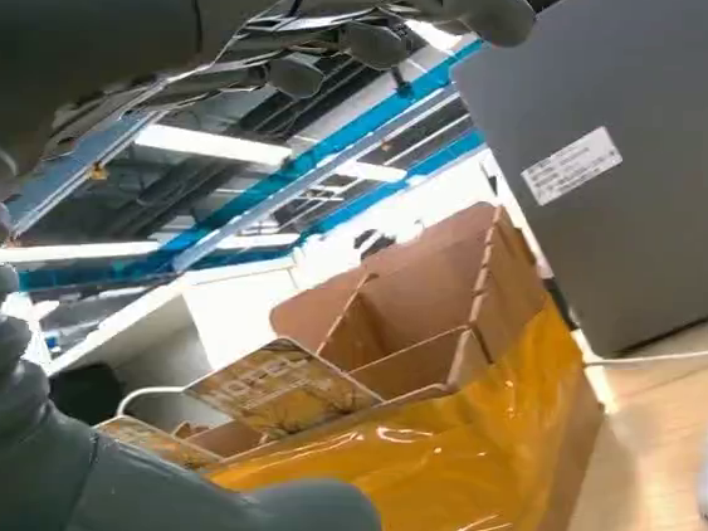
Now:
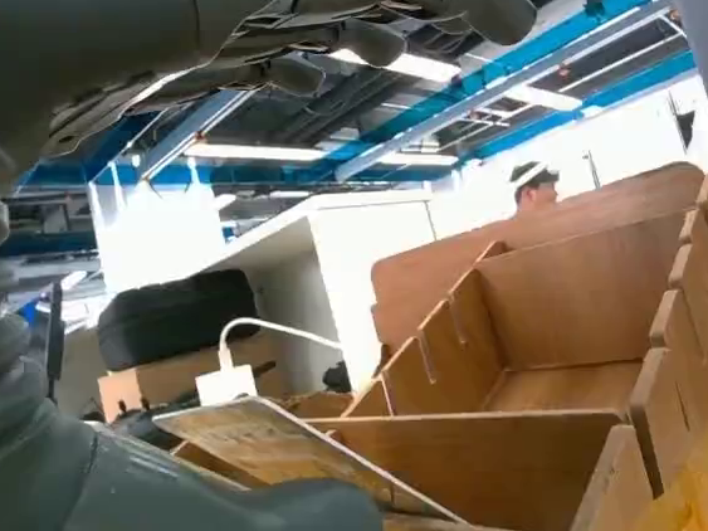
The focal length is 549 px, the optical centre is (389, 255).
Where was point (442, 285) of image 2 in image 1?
[330, 316]
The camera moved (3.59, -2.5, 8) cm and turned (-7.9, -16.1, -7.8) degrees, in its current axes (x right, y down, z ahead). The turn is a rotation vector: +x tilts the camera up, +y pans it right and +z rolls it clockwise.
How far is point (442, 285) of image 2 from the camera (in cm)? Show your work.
In image 1: (330, 316)
Lens distortion: small
Without the rotation = (330, 316) rotated by (7.9, 16.1, 7.8) degrees = (483, 242)
Parallax in y = 242 - 285 = -43 px
Pixels from centre = 242 - 255 = -13 px
Depth = (focal length * move down - pixels from centre * move ahead) / parallax = (549 * (-2.5) - (-13) * 8) / (-43) = (-1372.5 - (-104)) / (-43) = -1268.5 / (-43) = 29.5 cm
